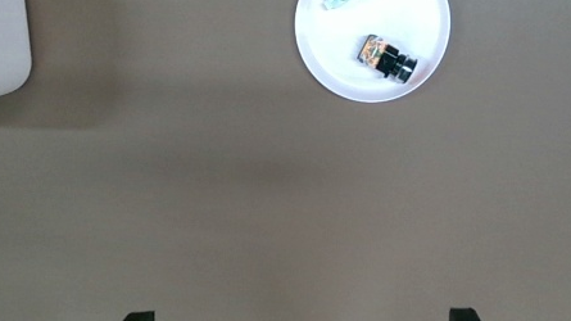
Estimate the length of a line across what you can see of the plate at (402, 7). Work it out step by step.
Real size ≈ 18.5 cm
Opposite edges: (295, 23), (449, 23)
Size in the image = 449 - 295 = 154 px
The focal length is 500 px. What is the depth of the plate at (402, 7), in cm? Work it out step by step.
Distance from the camera = focal length * real size / size in the image = 500 * 18.5 / 154 = 60.1 cm
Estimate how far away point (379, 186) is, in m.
0.66
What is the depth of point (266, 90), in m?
0.63
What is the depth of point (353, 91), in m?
0.62
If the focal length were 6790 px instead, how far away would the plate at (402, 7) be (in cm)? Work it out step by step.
Distance from the camera = focal length * real size / size in the image = 6790 * 18.5 / 154 = 815.7 cm
